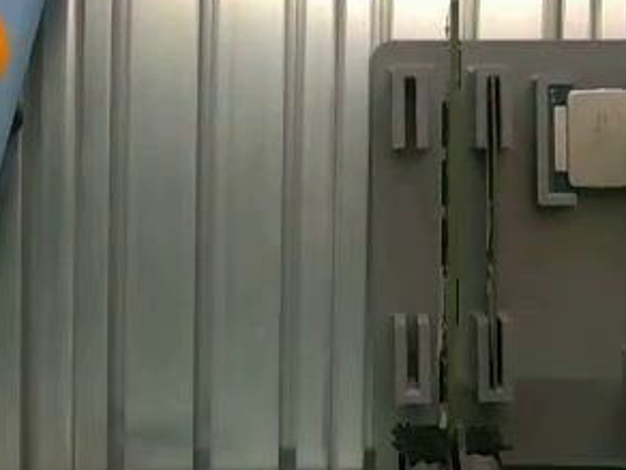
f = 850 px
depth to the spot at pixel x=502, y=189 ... 37.7cm
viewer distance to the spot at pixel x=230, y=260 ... 39.8cm
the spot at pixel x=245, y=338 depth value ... 40.0cm
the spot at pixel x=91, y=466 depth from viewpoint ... 41.0cm
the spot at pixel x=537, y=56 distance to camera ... 37.4cm
